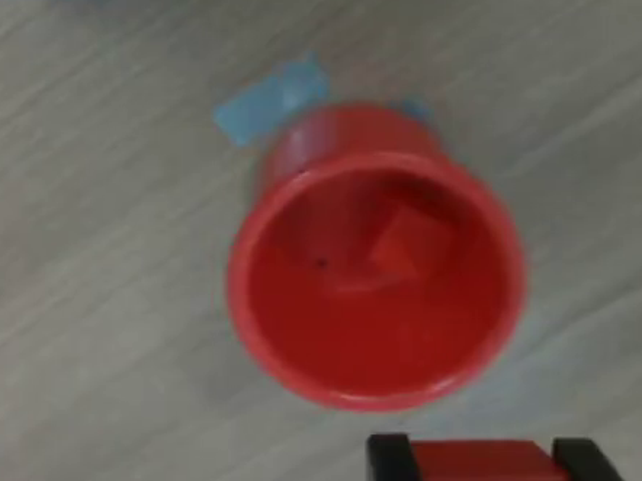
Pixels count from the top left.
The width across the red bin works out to 0.106 m.
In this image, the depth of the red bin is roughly 0.354 m.
